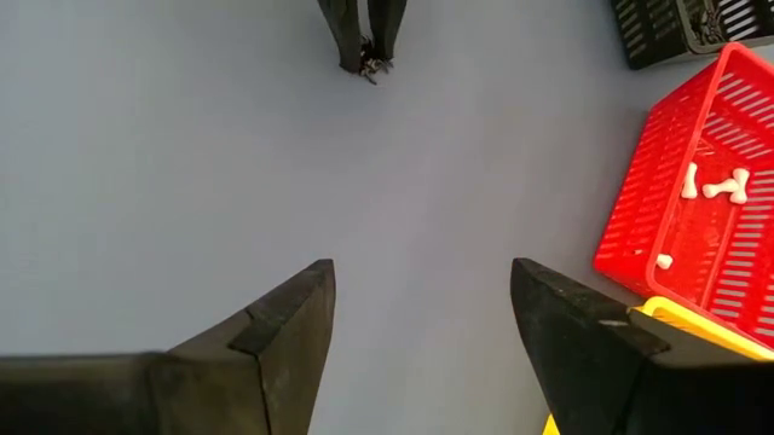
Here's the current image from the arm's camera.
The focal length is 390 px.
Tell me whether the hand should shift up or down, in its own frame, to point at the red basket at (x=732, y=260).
It's down in the gripper's frame.

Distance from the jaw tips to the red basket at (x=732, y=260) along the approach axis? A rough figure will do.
Around 14 cm forward.

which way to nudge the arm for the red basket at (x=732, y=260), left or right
Hmm, right.

